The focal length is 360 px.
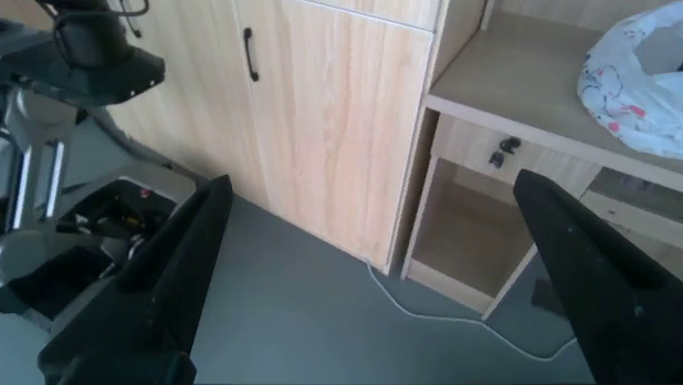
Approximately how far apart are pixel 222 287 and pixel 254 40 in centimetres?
66.8

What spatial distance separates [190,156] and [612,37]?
1.108 meters

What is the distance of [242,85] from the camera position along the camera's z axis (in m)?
0.840

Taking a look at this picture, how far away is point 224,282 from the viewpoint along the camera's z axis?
3.416 ft

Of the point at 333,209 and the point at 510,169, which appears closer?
the point at 510,169

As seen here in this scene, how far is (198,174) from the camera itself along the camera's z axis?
4.050 feet

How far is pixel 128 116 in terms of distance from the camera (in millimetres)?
1226

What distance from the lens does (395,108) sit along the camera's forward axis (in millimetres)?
676

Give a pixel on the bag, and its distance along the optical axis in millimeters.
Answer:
[642,77], 497 millimeters

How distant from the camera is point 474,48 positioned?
0.732 meters

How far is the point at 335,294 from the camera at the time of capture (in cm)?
103.2

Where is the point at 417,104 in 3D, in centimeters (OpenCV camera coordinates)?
(13.6, -15.5, 64.6)

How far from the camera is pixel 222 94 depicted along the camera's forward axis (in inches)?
35.24

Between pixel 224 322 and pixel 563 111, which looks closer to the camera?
pixel 563 111

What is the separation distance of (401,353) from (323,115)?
634 millimetres

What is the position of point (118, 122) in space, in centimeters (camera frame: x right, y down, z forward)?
(-78.9, -24.9, 128.7)

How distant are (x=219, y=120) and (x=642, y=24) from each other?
90.8 centimetres

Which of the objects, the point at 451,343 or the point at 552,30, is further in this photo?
the point at 451,343
